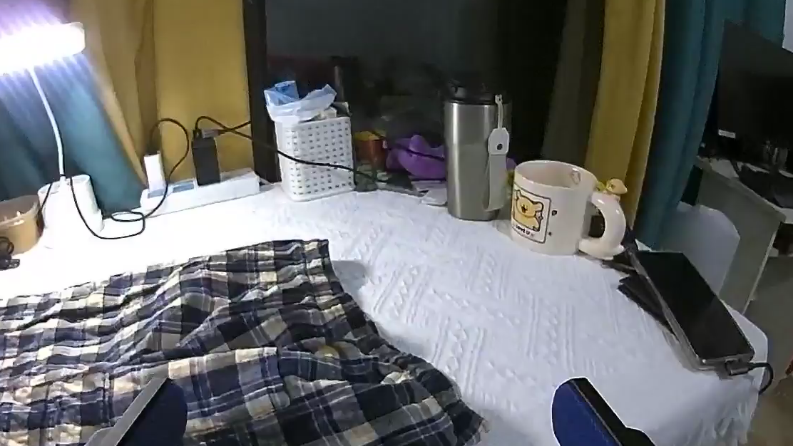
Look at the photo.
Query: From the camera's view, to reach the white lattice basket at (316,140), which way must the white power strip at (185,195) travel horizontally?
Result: right
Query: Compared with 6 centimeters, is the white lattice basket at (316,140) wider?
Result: yes
